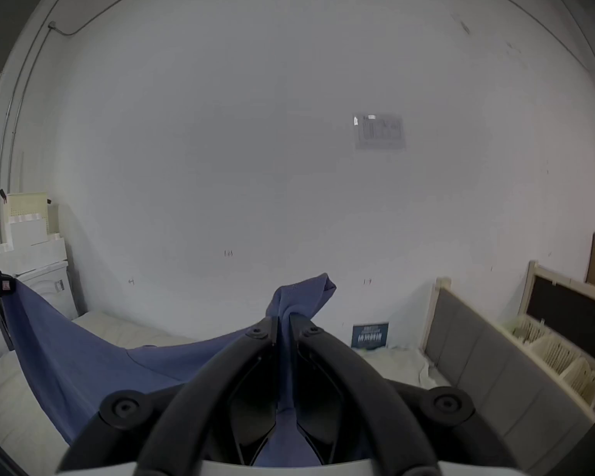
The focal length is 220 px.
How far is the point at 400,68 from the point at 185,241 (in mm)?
1313

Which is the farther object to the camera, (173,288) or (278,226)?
(173,288)

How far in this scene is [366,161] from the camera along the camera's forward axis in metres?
0.84

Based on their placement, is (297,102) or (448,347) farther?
(297,102)

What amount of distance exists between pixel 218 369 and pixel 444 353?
3.114 ft

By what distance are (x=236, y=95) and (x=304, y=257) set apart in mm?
789

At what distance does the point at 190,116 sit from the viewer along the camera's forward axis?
85.0 cm

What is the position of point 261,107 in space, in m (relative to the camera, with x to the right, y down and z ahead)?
(-0.151, -0.559, 0.827)

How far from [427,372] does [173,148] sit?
4.804 ft

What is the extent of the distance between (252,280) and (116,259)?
0.87m

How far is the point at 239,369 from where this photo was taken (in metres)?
0.06

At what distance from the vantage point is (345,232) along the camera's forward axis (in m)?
0.90

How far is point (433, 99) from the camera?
76.0 cm

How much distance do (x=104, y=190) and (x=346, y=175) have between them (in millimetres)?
1348

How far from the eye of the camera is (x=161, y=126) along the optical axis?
86.5 cm

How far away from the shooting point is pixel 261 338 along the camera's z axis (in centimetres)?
8.5

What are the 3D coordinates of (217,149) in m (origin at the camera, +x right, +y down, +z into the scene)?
(-0.353, -0.388, 0.869)

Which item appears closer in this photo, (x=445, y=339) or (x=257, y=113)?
(x=445, y=339)

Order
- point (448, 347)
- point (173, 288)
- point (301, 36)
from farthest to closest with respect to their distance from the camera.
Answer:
point (173, 288)
point (301, 36)
point (448, 347)

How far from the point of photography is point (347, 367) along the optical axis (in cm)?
6.5

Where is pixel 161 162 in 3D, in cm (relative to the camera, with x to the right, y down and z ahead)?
(-66.8, -36.3, 89.5)

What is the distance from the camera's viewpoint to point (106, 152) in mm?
902

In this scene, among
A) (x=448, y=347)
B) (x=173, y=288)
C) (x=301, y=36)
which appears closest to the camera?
(x=448, y=347)
